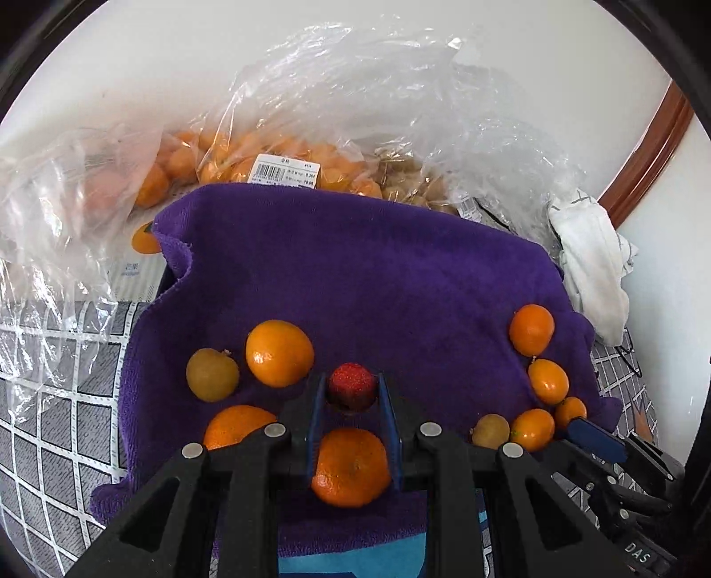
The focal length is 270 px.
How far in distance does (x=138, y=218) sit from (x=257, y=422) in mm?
205

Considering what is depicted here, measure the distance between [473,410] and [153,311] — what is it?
0.636 ft

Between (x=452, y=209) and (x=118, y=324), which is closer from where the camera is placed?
(x=118, y=324)

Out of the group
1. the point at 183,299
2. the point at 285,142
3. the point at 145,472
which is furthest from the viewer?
the point at 285,142

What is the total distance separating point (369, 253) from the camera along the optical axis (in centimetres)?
20.2

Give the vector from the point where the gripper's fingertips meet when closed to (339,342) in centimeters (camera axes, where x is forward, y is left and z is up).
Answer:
(3.0, 0.7, 1.5)

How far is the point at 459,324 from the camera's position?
0.192m

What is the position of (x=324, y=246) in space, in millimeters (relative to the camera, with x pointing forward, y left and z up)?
(192, 19, 44)

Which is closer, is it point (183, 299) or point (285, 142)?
point (183, 299)

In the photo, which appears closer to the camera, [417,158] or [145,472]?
[145,472]

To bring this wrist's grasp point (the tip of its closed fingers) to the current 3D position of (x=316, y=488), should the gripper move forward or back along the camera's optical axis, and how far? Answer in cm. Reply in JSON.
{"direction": "back", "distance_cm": 3.0}

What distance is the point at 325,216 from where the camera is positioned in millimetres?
185

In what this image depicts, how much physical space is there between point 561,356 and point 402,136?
0.880 feet

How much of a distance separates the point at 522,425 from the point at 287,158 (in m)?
0.268

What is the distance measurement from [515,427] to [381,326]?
0.117m

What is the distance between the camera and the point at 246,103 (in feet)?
0.578

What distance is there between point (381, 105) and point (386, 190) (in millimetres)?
91

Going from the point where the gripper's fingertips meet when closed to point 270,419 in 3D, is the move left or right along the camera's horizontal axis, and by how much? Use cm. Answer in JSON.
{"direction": "left", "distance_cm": 3.5}

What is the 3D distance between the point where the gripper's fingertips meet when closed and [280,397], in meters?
0.039

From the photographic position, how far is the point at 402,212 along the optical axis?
19.7 cm

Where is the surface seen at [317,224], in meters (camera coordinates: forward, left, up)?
(0.186, 0.024, 0.059)

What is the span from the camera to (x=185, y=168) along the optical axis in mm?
190

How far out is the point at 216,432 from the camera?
0.315 feet

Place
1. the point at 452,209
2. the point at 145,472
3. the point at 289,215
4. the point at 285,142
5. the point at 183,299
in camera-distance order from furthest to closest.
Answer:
the point at 452,209
the point at 285,142
the point at 289,215
the point at 183,299
the point at 145,472

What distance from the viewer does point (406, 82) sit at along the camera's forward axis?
7.63 inches

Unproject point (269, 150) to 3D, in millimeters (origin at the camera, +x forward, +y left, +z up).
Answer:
(198, 70, 135)

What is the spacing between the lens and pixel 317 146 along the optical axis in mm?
208
